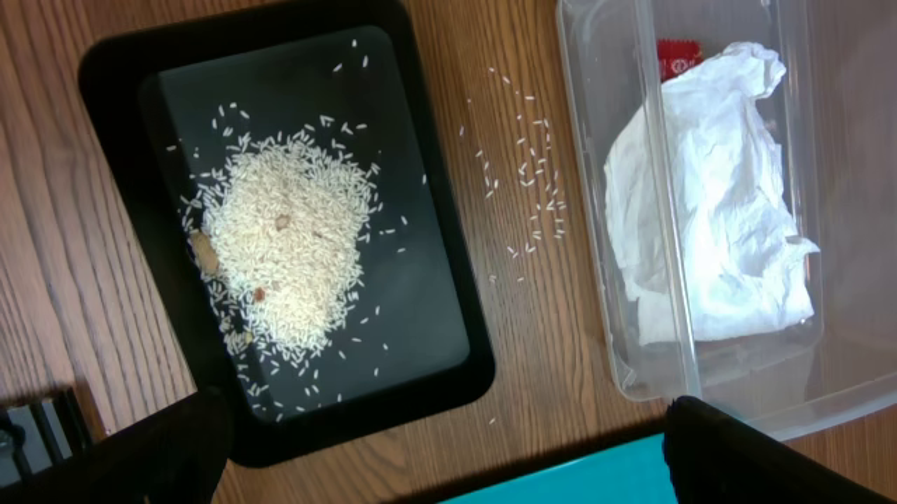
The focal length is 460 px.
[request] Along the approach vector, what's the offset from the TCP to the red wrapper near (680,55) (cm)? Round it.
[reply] 25
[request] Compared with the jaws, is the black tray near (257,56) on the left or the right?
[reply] left
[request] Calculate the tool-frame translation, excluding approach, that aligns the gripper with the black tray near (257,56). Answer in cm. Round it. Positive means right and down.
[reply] -12, -6
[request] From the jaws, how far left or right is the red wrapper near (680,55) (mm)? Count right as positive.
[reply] 149
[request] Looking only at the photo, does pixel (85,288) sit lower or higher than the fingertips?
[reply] higher
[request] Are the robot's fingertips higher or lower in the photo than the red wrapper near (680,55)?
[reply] lower
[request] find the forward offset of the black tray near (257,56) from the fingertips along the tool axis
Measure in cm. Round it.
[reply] 25
